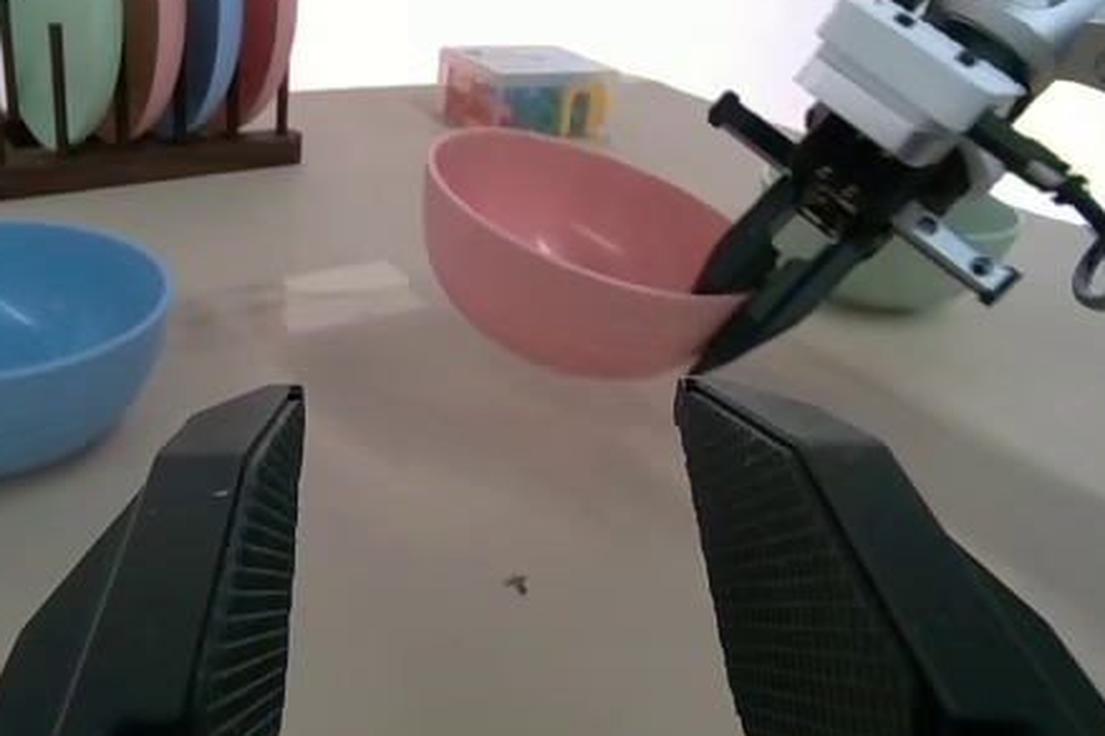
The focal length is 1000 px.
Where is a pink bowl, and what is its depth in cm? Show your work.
Pixel: (601, 286)
Opposite edges: (424, 200), (722, 319)
Span in the image = √((722 - 424)² + (319 - 200)²) = 321 px
True span ≈ 12.1 cm
Depth = focal length · true span / span in the image = 1000 · 12.1 / 321 = 37.7 cm
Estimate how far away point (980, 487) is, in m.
0.379
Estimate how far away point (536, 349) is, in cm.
38.8
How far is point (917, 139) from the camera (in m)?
0.316
